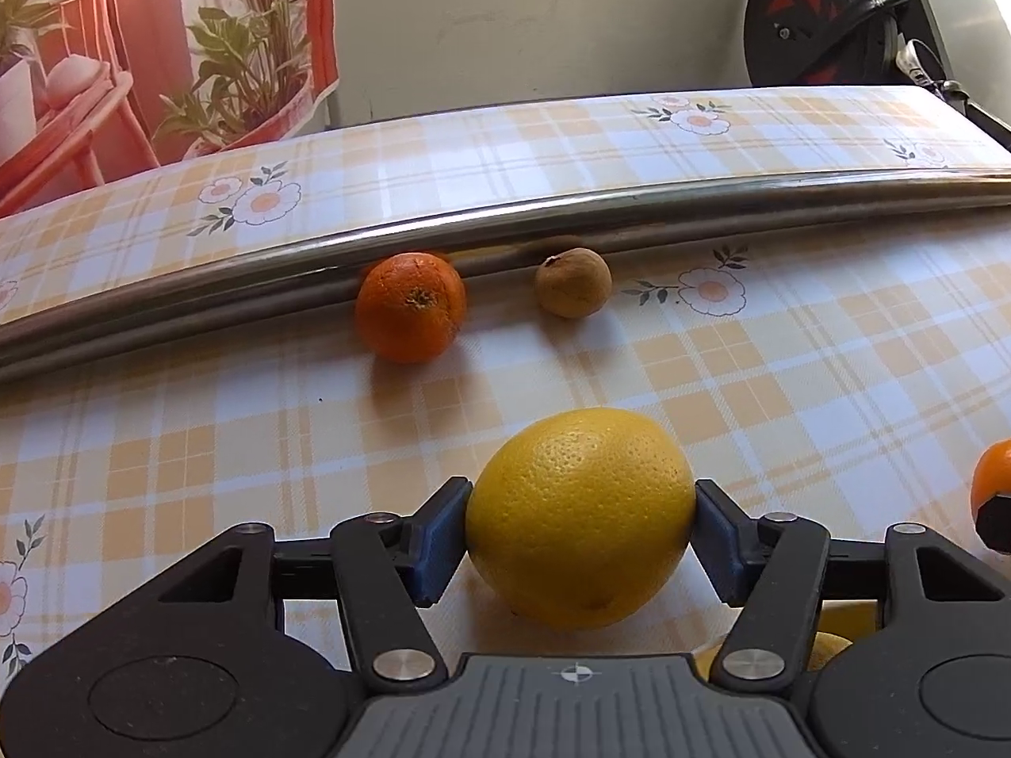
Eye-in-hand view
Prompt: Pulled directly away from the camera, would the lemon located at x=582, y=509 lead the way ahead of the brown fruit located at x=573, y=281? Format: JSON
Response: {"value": "no"}

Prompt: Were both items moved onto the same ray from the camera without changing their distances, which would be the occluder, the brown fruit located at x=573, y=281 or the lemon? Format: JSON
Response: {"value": "the lemon"}

